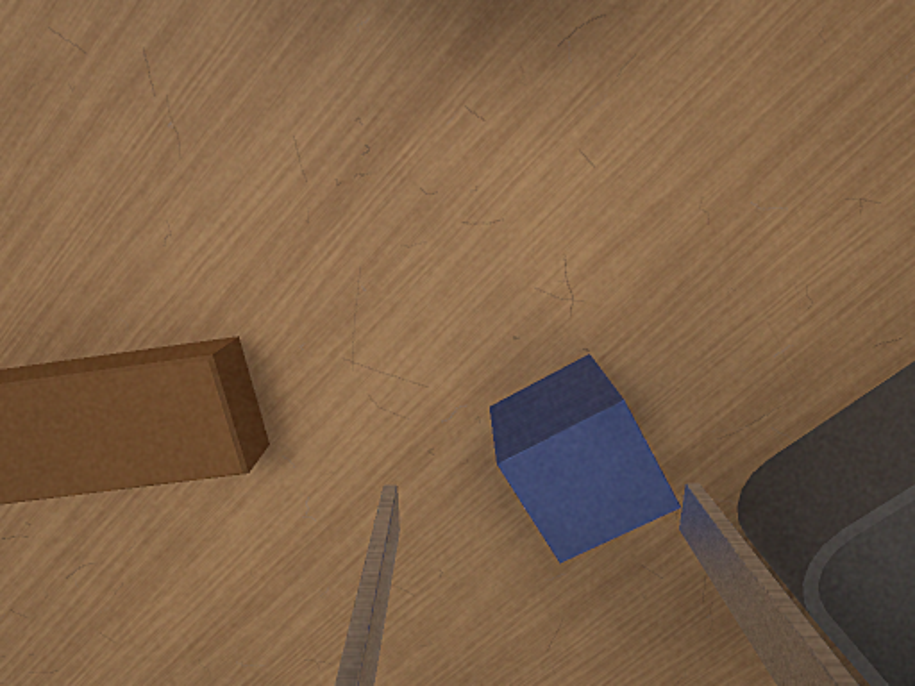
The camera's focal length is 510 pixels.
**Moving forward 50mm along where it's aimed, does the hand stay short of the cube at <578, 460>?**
No.

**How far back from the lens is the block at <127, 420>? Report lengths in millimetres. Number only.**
150

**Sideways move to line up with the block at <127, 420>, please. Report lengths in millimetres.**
116 to the left

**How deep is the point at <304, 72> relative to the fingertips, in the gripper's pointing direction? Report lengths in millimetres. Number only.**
57

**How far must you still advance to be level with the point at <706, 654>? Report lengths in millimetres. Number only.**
55

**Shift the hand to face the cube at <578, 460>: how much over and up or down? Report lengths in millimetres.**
13 to the right, 1 up

